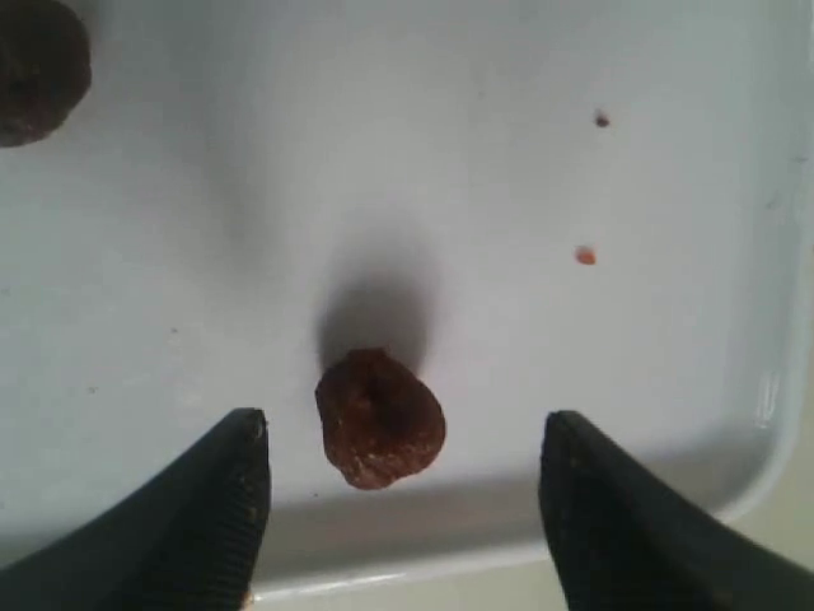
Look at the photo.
My fingers vs the glossy white plastic tray seen at (281, 185): how far apart, left to right? A rough figure will do.

left 1 inch

Give the depth of the glossy white plastic tray seen at (281, 185) relative to the camera. A rough figure will do.

6 inches

Self-check: in my camera frame, up or down to aim at the glossy white plastic tray seen at (281, 185)?

up

